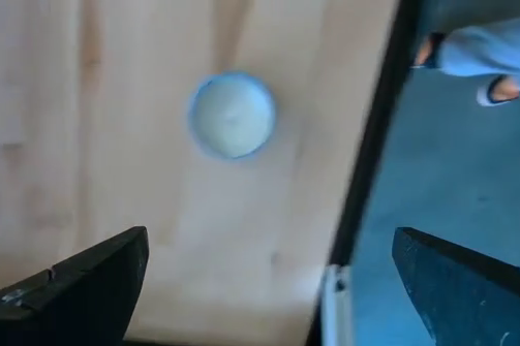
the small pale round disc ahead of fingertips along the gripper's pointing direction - 5.7 inches
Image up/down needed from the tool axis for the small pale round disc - up
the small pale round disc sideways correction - left by 0.6 inches
